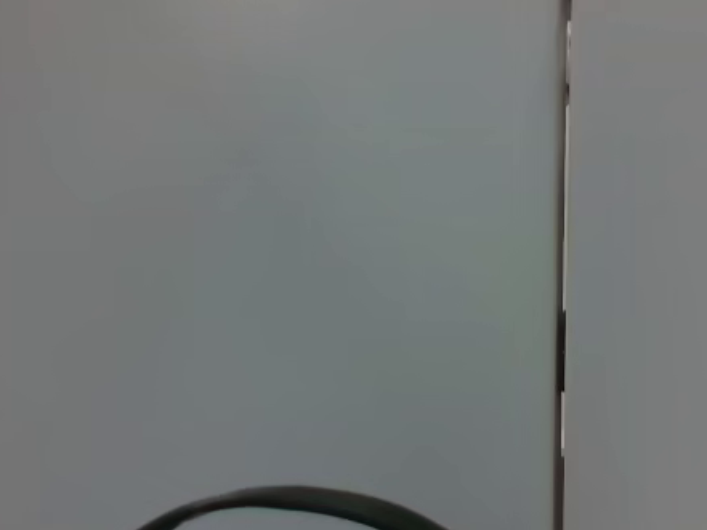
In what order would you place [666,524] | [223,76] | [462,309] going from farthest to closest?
[223,76] → [462,309] → [666,524]

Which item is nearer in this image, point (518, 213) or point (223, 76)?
point (518, 213)

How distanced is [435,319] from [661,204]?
0.13 meters

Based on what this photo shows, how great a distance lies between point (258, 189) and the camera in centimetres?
56.0

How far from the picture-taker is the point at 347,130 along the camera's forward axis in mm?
546

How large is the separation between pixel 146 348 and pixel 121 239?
0.221 feet

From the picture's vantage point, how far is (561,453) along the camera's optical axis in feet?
1.59

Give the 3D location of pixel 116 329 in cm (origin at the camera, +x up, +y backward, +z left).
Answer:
(-3.8, -58.3, 14.0)

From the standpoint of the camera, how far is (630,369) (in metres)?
0.48

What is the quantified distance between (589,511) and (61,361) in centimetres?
32.1

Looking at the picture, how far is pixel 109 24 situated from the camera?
0.60 meters

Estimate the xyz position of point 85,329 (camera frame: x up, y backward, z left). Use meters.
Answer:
(-0.039, -0.590, 0.159)

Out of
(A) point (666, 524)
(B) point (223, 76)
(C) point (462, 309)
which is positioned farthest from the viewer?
(B) point (223, 76)

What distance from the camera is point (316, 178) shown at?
1.801ft

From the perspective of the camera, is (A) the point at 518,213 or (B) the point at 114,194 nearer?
(A) the point at 518,213

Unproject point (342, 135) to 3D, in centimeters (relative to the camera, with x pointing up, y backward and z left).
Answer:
(7.3, -54.6, 0.6)

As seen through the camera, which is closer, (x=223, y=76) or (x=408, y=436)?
(x=408, y=436)

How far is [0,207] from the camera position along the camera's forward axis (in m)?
0.62

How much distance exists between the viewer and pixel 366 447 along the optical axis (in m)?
0.52

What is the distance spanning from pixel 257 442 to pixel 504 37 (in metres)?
0.26

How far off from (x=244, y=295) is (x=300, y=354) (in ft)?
0.16

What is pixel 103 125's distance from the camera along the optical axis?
60.0 cm

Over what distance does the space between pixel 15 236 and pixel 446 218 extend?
0.894 feet
